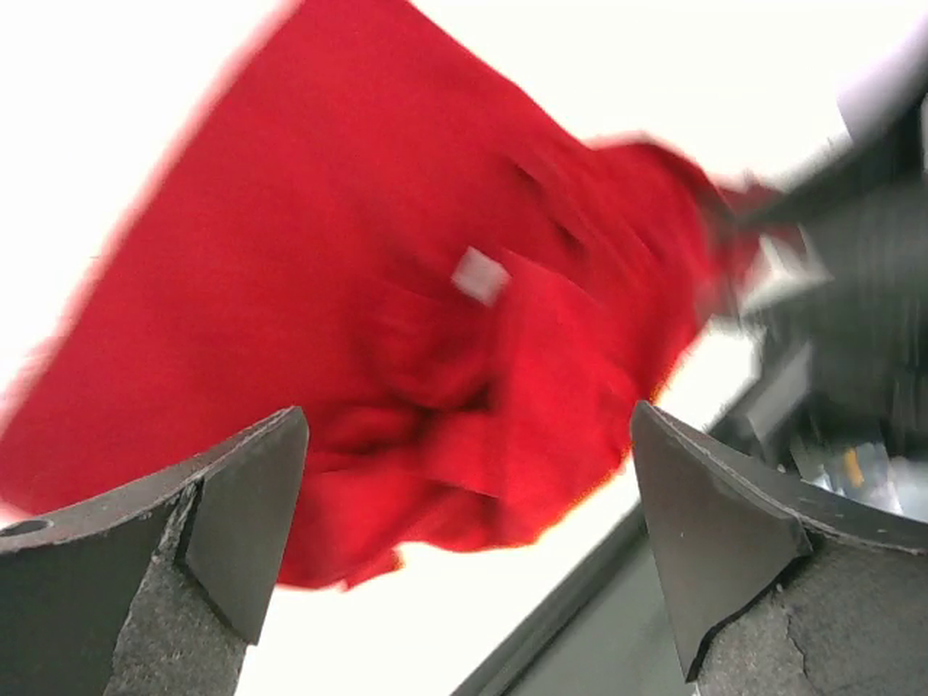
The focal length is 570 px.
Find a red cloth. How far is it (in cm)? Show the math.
Position in the image: (282, 271)
Edge pixels: (142, 211), (603, 480)
Span in the image = √((603 − 142)² + (480 − 211)²) = 534 px
True span ≈ 29.7 cm
Distance from the camera = focal length × true span / span in the image = 570 × 29.7 / 534 = 31.7 cm
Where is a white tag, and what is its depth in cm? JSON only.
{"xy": [482, 276], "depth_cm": 36.9}
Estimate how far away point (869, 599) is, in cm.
6.0
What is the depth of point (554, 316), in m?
0.304
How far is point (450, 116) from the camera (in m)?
0.372
